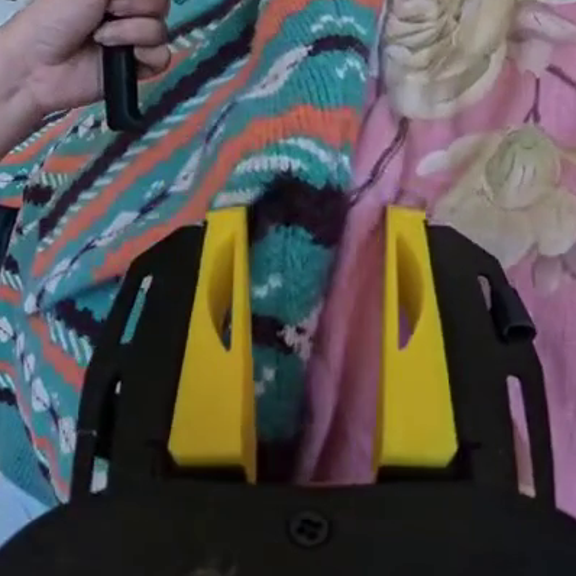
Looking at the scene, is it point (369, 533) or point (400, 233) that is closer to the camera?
point (369, 533)

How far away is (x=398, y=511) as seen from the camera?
52mm

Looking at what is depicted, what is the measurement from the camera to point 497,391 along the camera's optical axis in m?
0.070

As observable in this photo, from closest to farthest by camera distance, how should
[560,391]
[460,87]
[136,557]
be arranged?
1. [136,557]
2. [560,391]
3. [460,87]

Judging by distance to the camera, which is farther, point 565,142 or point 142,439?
point 565,142

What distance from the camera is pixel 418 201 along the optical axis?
0.477ft

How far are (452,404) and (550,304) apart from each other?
61mm

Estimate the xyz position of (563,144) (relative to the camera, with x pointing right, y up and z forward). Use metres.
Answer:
(0.089, 0.043, 0.107)

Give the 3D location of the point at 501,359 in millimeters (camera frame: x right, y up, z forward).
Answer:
(42, -16, 75)

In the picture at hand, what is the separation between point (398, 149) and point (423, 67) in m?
0.044

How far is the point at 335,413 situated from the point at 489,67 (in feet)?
0.478

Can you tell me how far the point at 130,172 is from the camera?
28.6 cm

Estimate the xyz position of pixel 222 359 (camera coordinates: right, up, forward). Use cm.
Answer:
(-1.3, -1.4, 7.9)

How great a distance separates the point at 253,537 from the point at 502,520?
1.34 inches

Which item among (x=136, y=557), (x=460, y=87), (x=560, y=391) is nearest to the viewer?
(x=136, y=557)

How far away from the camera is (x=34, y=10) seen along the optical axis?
0.149 metres

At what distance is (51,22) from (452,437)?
0.749ft

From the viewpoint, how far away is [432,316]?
3.24 inches

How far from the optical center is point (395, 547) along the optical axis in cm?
4.8

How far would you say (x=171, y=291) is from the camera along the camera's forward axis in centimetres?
9.1

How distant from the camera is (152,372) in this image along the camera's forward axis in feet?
0.252

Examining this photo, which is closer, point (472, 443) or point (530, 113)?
point (472, 443)

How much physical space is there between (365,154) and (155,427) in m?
0.144
